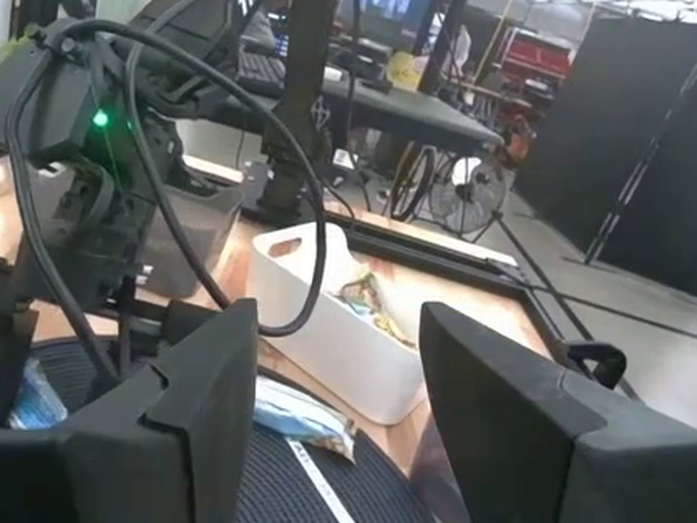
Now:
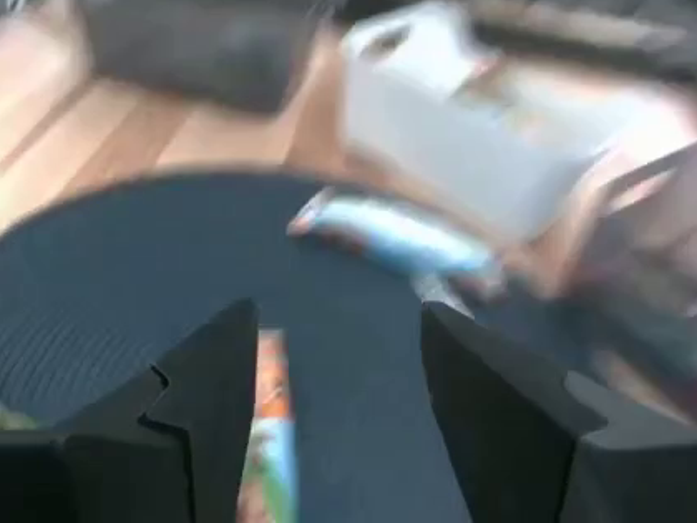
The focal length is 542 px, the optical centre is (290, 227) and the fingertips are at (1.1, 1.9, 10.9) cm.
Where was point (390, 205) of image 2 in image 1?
[271, 379]
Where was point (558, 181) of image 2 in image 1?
[407, 377]
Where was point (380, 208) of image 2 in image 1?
[265, 379]
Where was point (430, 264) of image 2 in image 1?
[301, 425]
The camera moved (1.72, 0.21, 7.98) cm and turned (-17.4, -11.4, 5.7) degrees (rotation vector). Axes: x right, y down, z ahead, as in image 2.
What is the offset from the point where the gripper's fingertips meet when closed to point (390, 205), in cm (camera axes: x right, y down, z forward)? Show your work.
Same point in image 1: (271, 379)
Lens distortion: small
Without the rotation = (271, 379) rotated by (17.4, 11.4, -5.7) degrees = (386, 207)
Parallax in x = 386 - 390 = -4 px, too small to triangulate
Estimated depth: about 35.2 cm
Right of the camera = (x - centre x) * depth / focal length = (390 - 290) * 35.2 / 542 = 6.5 cm
Down from the camera = (y - centre y) * depth / focal length = (205 - 227) * 35.2 / 542 = -1.4 cm
Offset = (right, down, depth) - fingertips = (6.5, -1.4, 35.2) - (1.1, 1.9, 10.9) = (5.4, -3.3, 24.3) cm
If I closed now, would that point be between the fingertips? no
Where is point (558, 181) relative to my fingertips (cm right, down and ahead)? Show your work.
Same point in image 1: (407, 377)
Lens distortion: small
Without the rotation = (407, 377) rotated by (17.4, 11.4, -5.7) degrees = (528, 195)
Parallax in x = 528 - 558 = -30 px
Pixels from centre = 528 - 290 = 238 px
Depth = (focal length * move right - pixels from centre * move ahead) / parallax = (542 * 1.72 - 238 * 7.98) / (-30) = (932.24 - 1899.24) / (-30) = -967 / (-30) = 32.2 cm
Right of the camera = (x - centre x) * depth / focal length = (558 - 290) * 32.2 / 542 = 15.9 cm
Down from the camera = (y - centre y) * depth / focal length = (181 - 227) * 32.2 / 542 = -2.7 cm
Offset = (right, down, depth) - fingertips = (15.9, -2.7, 32.2) - (1.1, 1.9, 10.9) = (14.8, -4.6, 21.3) cm
If I closed now, would that point be between the fingertips? no
